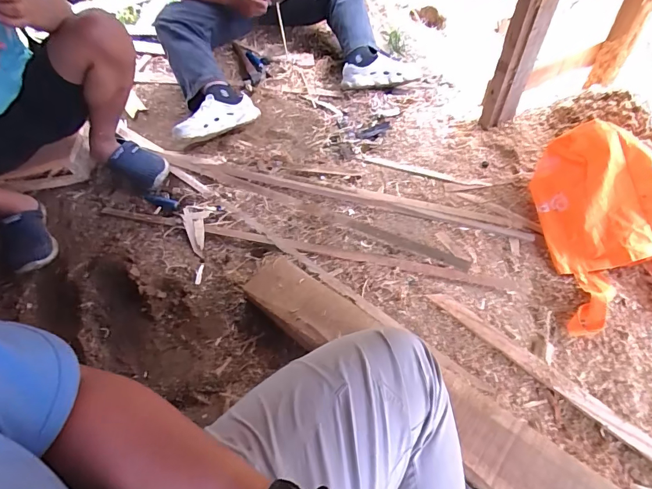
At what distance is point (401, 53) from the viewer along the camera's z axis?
176.4cm

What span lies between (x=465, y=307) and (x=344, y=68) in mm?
945

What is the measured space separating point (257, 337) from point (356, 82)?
95.4 cm

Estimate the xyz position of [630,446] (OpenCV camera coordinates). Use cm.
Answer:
(51.8, 34.4, 65.6)

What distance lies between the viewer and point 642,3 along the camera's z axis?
110.4 cm

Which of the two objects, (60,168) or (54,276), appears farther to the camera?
(60,168)

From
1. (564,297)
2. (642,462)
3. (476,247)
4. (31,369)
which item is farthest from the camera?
(476,247)

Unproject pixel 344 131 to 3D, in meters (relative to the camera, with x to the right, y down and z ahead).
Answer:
(0.059, -0.357, 1.250)

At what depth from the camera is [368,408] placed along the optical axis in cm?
50.5

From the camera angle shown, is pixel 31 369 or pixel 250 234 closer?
pixel 31 369

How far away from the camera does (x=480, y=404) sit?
0.652m

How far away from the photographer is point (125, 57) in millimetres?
950

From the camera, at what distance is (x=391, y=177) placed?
3.656ft

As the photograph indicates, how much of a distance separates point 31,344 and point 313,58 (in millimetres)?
1467

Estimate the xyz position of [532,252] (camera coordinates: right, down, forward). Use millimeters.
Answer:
(495, 18, 933)

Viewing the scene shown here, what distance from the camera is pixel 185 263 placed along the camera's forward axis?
0.978 m

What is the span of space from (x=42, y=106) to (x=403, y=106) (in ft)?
3.551

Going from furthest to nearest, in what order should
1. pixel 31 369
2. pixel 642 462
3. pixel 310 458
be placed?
pixel 642 462, pixel 310 458, pixel 31 369

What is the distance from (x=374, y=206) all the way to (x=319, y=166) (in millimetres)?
221

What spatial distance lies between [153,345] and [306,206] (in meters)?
0.493

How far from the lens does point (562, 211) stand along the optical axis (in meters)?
0.921

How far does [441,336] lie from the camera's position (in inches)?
32.15

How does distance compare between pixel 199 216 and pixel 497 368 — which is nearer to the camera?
pixel 497 368
